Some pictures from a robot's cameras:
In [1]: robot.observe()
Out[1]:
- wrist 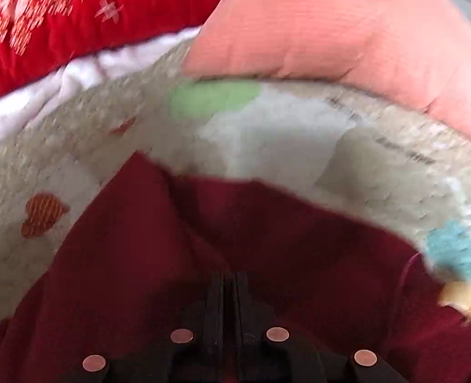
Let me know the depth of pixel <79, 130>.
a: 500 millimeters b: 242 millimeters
b
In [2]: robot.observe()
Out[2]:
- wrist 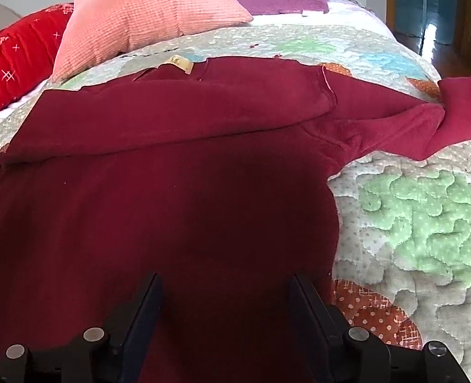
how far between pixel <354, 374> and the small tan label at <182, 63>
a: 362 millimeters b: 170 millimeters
a
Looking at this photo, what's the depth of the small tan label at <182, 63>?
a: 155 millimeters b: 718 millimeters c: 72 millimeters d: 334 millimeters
d
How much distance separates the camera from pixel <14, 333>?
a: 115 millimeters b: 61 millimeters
a
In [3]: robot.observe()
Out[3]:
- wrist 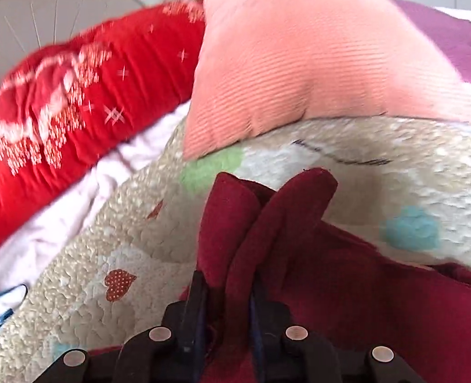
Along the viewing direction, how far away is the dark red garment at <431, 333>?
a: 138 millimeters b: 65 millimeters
a
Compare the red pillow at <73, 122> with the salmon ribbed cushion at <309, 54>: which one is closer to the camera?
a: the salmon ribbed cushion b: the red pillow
a
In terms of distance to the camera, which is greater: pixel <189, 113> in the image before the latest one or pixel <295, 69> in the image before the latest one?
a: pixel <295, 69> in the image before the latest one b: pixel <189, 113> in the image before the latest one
a
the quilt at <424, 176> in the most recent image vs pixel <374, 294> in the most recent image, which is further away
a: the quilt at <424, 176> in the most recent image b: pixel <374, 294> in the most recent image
a
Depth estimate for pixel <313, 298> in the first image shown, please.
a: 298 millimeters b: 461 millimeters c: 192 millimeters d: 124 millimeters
d
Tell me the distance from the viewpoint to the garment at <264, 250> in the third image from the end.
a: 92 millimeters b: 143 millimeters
b
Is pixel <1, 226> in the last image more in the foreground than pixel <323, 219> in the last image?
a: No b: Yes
a
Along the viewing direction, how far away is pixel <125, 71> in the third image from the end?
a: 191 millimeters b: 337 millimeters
b
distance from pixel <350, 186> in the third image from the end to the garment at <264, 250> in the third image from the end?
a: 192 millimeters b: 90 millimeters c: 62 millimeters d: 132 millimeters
b
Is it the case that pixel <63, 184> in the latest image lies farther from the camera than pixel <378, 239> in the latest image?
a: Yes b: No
a
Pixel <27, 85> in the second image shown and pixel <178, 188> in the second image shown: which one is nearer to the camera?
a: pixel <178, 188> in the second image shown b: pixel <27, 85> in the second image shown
a
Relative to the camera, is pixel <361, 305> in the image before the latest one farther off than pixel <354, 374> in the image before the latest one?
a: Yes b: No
a
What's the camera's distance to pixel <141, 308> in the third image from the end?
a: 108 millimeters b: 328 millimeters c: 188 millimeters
a
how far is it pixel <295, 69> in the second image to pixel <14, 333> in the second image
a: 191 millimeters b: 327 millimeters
b
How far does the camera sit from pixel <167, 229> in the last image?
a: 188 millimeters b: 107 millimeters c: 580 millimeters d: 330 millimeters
d
